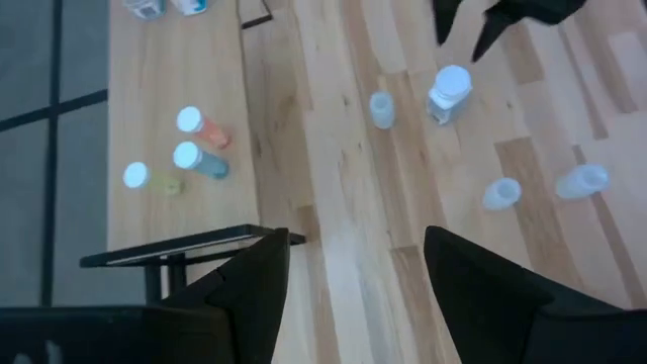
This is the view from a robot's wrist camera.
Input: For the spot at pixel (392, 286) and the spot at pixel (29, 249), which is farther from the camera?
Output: spot at pixel (29, 249)
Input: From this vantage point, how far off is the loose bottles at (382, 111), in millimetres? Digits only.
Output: 439
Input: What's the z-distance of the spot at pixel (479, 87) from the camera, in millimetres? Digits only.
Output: 473
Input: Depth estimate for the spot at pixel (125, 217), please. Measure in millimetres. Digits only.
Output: 389
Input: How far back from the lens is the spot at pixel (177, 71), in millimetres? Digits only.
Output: 419
